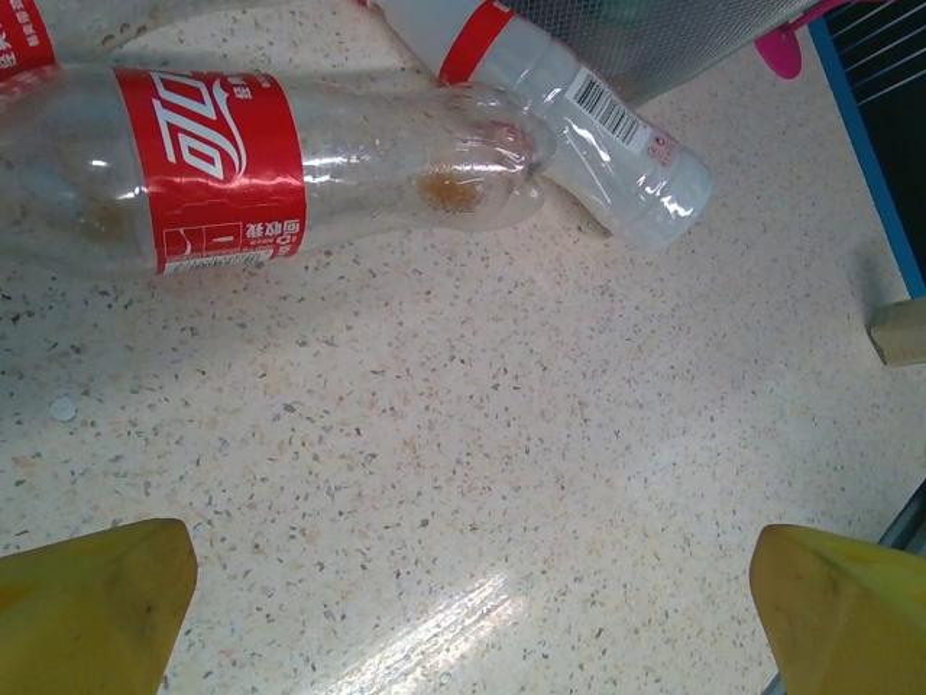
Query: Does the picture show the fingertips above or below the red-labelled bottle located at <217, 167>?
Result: below
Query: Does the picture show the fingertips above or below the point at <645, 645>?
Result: above
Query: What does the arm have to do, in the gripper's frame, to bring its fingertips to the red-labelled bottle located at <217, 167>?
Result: 7.3 cm to the left, 4.6 cm up and 9.8 cm forward
